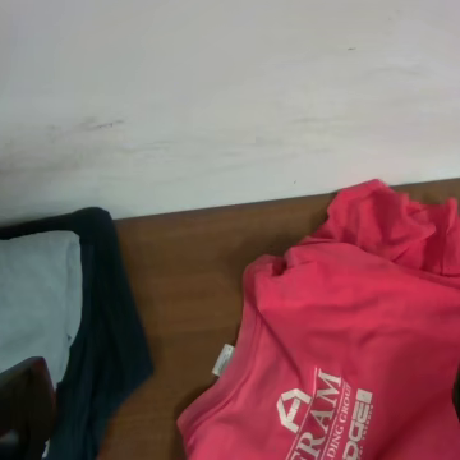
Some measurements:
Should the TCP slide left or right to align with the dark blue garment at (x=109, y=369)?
left
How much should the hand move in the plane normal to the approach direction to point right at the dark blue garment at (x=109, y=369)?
left by 14.9 cm; down by 24.0 cm
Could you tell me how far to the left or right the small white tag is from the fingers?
left by 3.0 cm
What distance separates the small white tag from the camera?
45.1 cm
